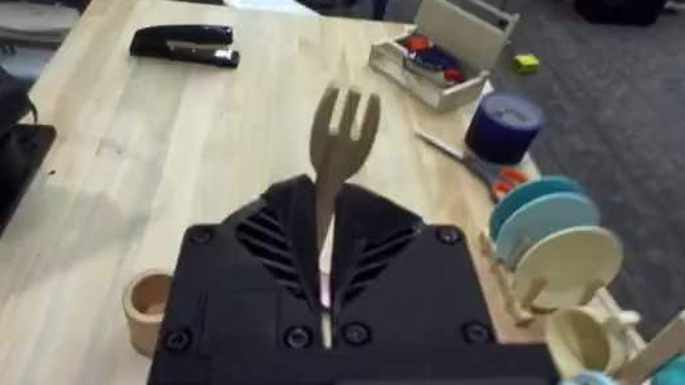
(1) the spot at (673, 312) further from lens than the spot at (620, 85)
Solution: no
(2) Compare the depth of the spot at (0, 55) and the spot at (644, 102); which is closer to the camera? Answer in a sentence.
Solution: The spot at (0, 55) is nearer the lens.
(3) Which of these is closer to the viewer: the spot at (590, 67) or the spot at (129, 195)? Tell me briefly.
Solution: Looks like the spot at (129, 195).
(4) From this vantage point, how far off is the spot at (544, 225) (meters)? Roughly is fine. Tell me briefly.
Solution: Close to 0.5 meters.
